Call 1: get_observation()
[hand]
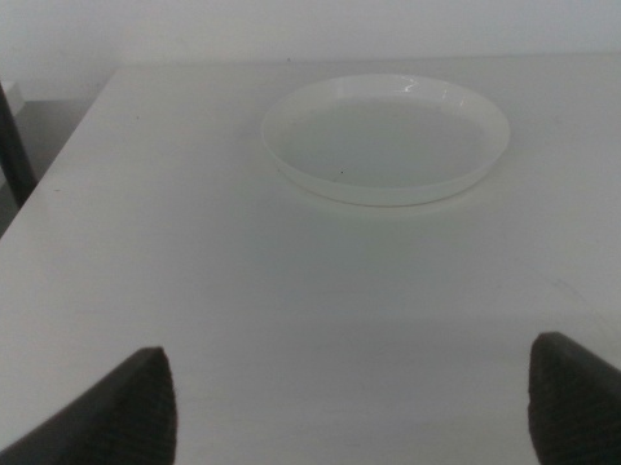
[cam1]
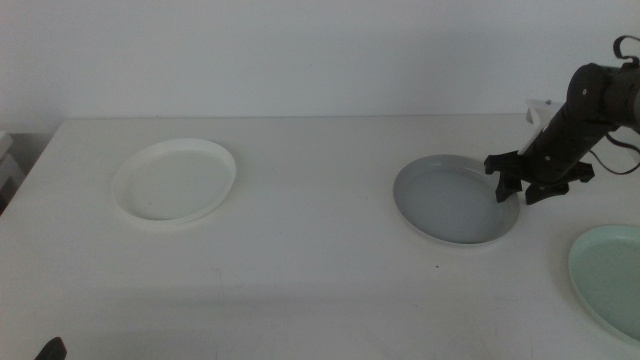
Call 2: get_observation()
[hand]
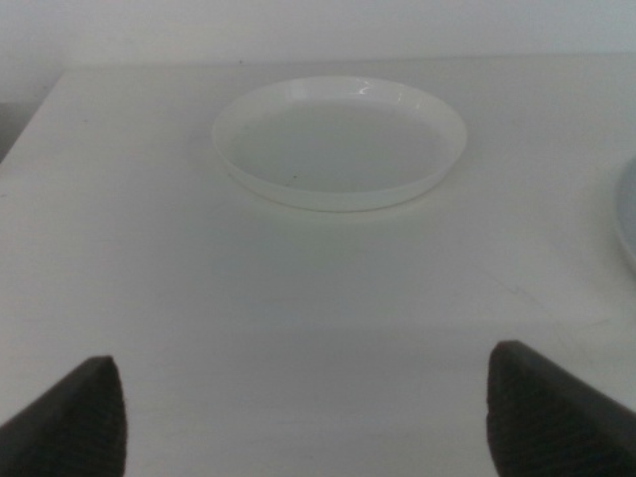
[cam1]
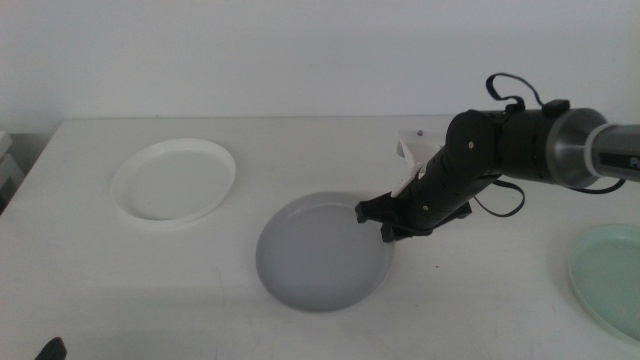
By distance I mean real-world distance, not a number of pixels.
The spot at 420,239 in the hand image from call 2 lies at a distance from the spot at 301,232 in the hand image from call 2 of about 2.9 in.
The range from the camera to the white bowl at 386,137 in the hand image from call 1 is 18.1 in.
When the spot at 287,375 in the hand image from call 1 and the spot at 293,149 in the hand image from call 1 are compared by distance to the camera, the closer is the spot at 287,375 in the hand image from call 1.
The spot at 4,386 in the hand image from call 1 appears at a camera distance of 11.1 in.
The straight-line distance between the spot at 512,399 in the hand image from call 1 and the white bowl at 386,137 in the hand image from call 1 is 10.0 in.
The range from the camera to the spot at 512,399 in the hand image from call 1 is 10.2 in.
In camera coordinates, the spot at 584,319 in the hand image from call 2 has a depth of 12.2 in.
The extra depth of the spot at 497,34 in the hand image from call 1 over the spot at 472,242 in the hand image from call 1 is 9.0 in.
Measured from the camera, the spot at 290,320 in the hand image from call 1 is 12.1 in away.
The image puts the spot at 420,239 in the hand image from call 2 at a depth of 14.4 in.
